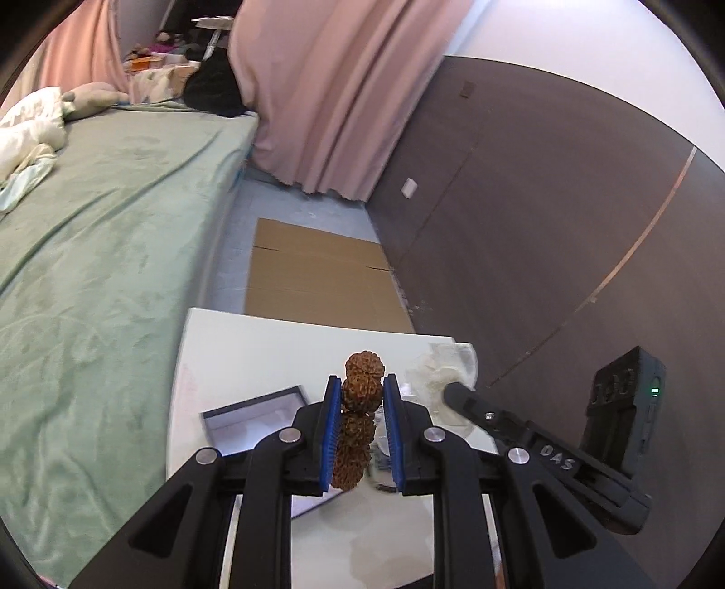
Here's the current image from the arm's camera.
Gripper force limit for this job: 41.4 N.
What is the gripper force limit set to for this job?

41.4 N

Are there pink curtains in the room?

Yes, pink curtains hang at the back of the room.

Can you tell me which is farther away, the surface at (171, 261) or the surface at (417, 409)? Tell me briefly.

The surface at (171, 261) is more distant.

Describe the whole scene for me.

A black gripper with blue fingertips holds a strand of rough brown beads over a white table with a shallow dark-edged tray or box and some clear items on it. A bed with a pale green cover is on the left, and a dark panelled wall is on the right. Pink curtains hang at the back, and a flat piece of cardboard lies beyond the table.

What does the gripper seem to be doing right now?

It seems to be holding a string of brown beads above a white table, perhaps to put it in a shallow tray or box.

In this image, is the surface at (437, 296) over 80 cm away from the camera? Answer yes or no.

Yes.

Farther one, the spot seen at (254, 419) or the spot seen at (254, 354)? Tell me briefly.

The spot seen at (254, 354) is the farther one.

